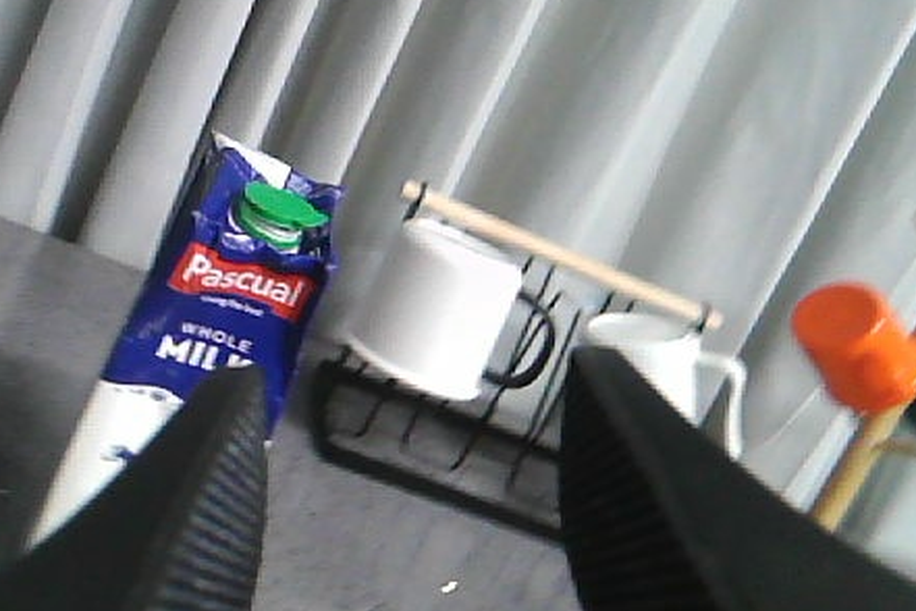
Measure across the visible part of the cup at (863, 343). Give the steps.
Real span ≈ 6.7 cm
Opposite edges: (823, 377), (895, 318)
Span in the image = √((895 − 823)² + (377 − 318)²) = 93 px
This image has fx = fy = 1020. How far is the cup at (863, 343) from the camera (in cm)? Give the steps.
Depth = focal length × real span / span in the image = 1020 × 6.7 / 93 = 73.5 cm
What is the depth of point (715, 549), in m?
0.078
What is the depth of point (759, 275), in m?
0.893
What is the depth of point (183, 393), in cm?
40.5
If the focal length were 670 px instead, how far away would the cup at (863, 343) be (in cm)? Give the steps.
Depth = focal length × real span / span in the image = 670 × 6.7 / 93 = 48.3 cm
